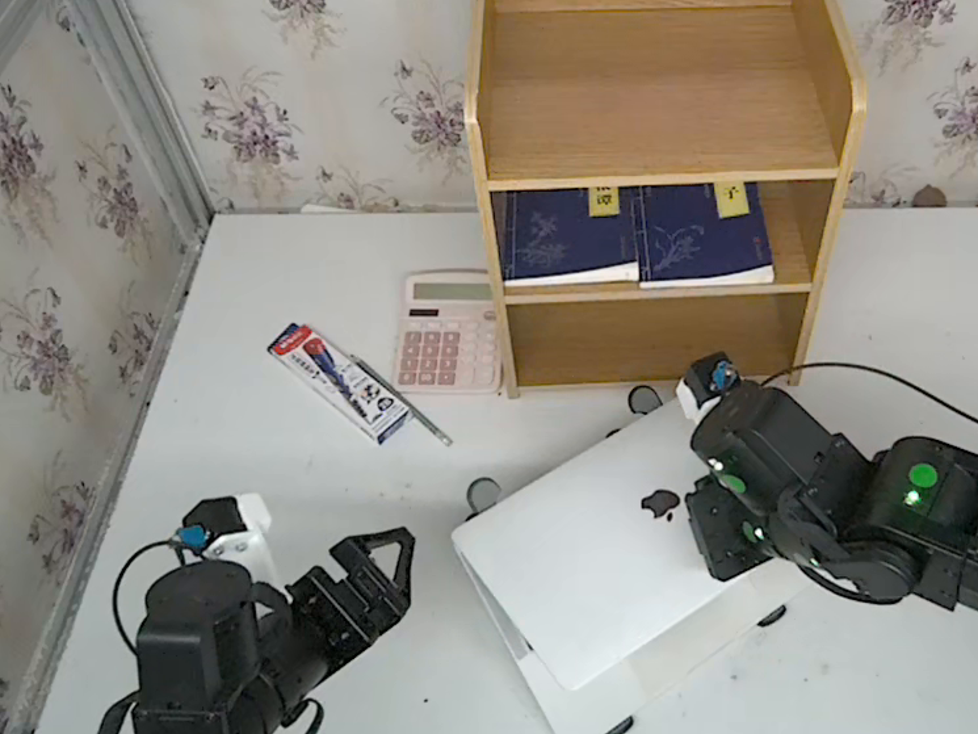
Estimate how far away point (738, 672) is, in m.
0.86
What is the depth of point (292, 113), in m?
1.17
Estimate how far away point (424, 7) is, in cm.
105.5
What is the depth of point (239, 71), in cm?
112.3
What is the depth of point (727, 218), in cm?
96.6
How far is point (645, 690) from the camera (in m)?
0.84
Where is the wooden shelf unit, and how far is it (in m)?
(722, 62), 0.915 m
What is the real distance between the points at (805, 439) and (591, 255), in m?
0.42
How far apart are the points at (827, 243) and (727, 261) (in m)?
0.10
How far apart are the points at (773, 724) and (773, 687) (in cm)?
3.0
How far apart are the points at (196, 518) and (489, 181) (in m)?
0.34
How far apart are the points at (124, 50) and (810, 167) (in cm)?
75.4
